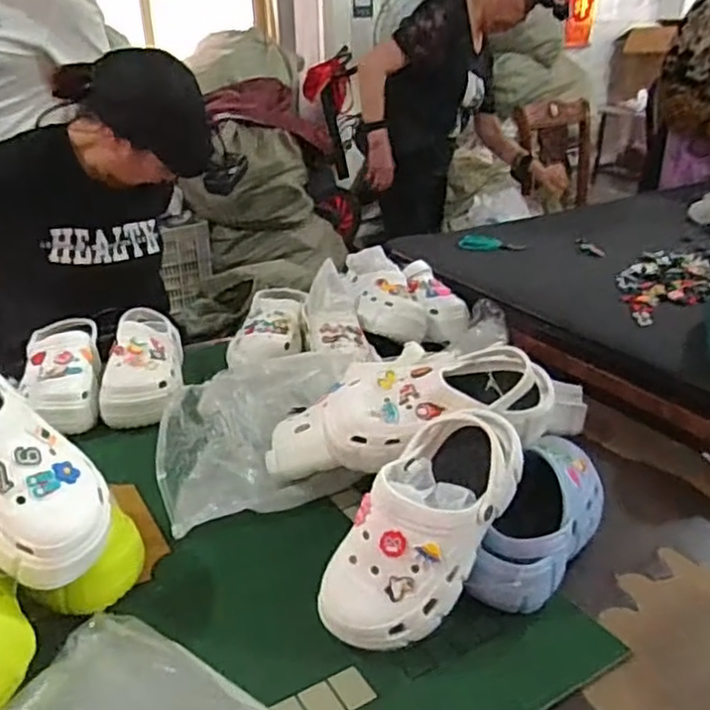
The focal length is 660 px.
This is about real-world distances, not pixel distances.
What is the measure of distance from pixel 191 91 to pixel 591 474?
0.917 metres

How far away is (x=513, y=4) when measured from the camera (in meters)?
2.328

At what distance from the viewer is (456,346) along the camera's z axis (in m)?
1.268

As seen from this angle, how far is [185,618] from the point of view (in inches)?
25.09

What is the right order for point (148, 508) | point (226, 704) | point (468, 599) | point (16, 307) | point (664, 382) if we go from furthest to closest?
1. point (16, 307)
2. point (664, 382)
3. point (148, 508)
4. point (468, 599)
5. point (226, 704)

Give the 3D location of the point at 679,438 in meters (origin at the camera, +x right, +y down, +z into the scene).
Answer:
(0.495, 0.131, 1.013)

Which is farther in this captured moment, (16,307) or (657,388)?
(16,307)

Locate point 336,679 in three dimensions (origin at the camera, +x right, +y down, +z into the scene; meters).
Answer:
(-0.017, 0.300, 0.589)

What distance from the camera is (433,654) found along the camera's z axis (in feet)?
2.036

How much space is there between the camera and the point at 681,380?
1.022 metres

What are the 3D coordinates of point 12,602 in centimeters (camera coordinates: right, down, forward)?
(-30.8, 22.3, 57.3)

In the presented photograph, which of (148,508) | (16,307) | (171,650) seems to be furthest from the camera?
(16,307)

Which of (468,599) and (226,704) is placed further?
(468,599)

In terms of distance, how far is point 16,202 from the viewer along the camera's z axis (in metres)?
1.254

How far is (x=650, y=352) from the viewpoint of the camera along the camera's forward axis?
1.101 metres

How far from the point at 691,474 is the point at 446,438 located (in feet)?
1.821

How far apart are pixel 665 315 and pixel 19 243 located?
3.959 ft

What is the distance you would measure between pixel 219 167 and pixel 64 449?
2.485 feet

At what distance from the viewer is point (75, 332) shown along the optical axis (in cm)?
105.3

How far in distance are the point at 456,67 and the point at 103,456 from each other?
1.962 meters

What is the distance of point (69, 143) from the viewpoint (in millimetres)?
1241

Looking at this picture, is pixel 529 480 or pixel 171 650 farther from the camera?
pixel 529 480

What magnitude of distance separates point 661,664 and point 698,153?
7.238ft
